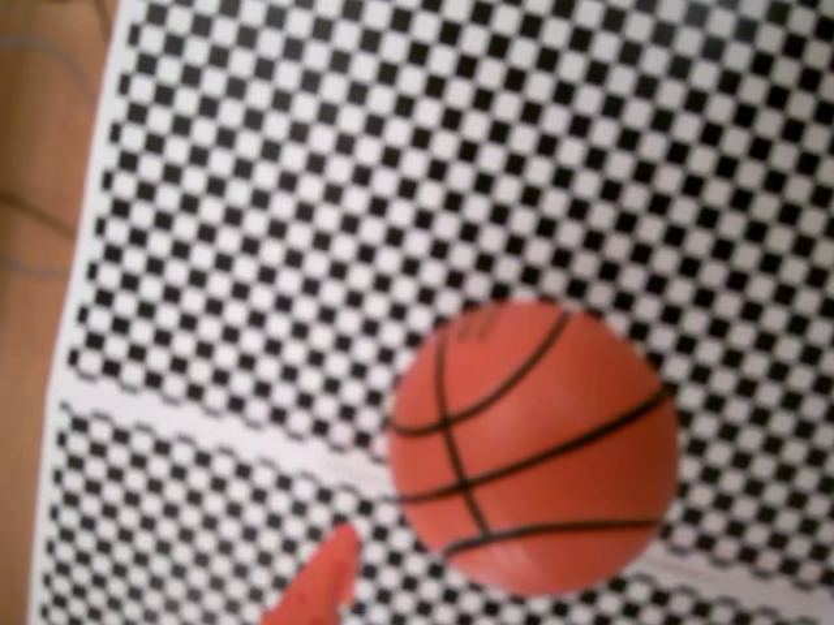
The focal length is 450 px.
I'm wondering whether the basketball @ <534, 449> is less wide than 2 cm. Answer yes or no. No.
